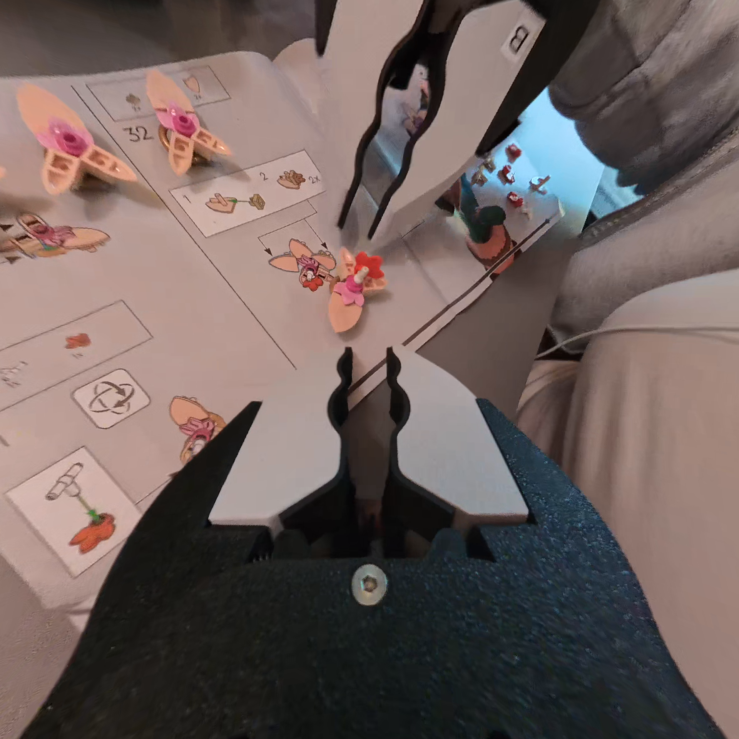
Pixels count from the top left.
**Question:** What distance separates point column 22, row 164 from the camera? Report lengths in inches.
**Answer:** 4.4

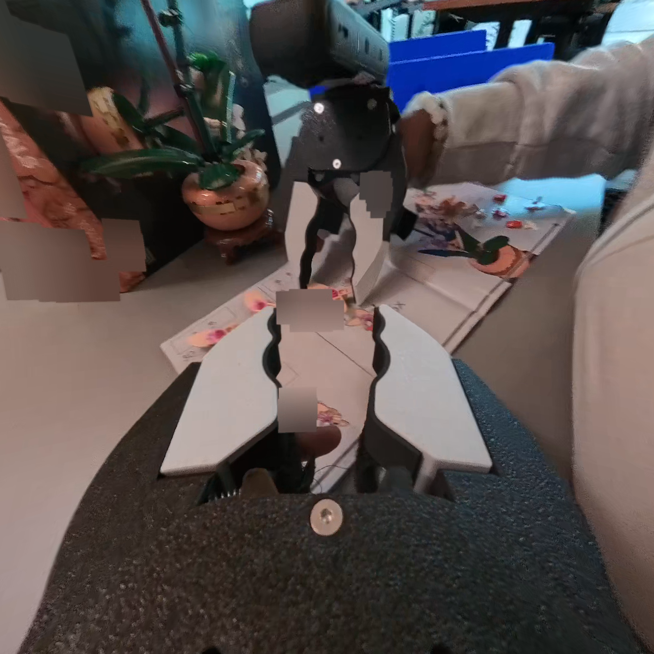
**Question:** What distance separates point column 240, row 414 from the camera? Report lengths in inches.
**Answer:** 2.9

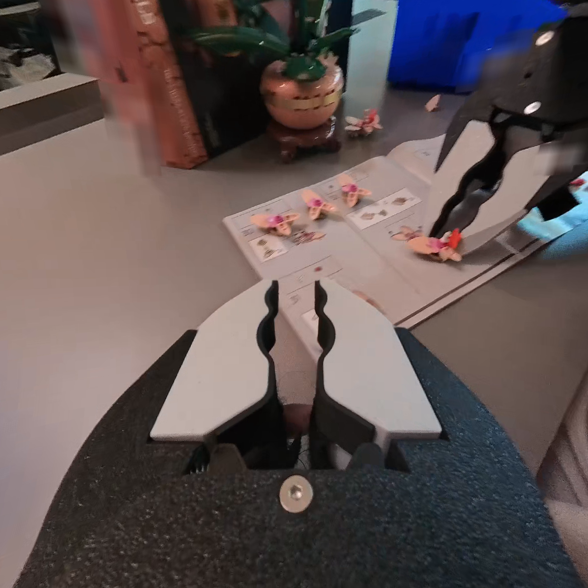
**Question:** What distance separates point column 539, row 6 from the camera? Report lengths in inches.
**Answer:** 12.4

